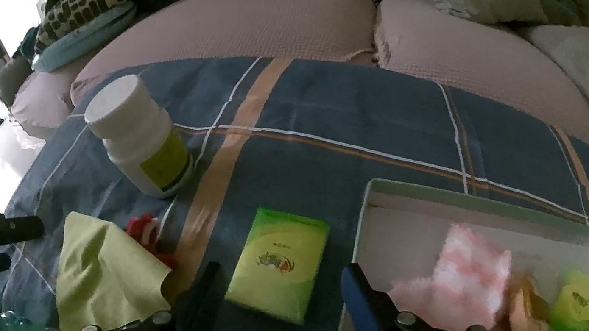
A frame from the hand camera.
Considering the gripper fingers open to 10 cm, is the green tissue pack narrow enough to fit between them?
yes

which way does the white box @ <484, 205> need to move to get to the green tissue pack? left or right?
left

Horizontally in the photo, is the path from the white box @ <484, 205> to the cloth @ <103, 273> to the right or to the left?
left

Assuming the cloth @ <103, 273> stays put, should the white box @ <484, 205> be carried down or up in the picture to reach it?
down

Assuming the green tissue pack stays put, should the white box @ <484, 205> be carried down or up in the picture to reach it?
down

